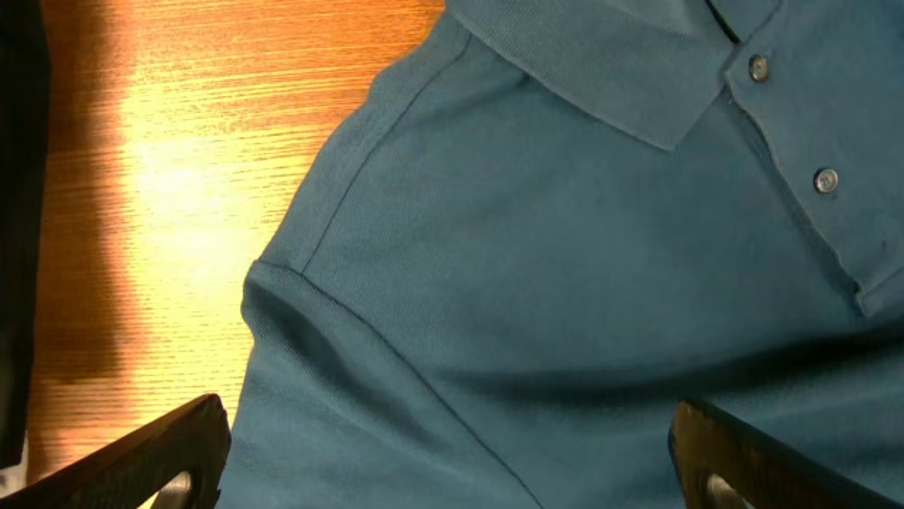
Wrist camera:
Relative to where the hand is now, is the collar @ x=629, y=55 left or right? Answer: right
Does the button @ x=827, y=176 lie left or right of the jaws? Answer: right
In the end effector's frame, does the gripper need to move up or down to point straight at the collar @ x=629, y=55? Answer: up
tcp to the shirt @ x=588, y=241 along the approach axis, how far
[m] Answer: ~0.124 metres
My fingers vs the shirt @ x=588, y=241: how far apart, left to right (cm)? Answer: right by 6.3 centimetres
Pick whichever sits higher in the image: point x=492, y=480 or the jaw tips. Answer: the jaw tips
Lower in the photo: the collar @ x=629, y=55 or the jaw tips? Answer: the jaw tips
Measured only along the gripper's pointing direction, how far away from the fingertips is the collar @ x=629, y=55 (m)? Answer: ~0.150 metres
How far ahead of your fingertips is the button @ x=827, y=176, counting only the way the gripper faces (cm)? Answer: ~13.3 centimetres
